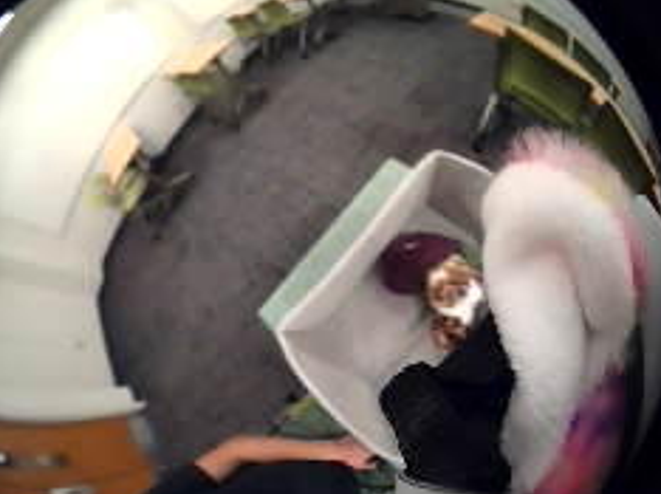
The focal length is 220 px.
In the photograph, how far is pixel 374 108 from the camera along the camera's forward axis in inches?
63.44

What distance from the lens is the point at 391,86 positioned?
164.2 centimetres

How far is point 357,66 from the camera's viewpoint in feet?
5.97

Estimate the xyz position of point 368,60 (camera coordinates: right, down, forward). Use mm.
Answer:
(522, -1820, 1810)

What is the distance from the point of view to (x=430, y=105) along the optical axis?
1493 millimetres

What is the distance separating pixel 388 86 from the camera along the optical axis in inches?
64.85

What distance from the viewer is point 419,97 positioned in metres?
1.54

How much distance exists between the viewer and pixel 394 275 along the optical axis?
1.214ft

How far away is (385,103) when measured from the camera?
5.260 ft

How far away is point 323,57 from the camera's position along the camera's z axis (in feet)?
6.56
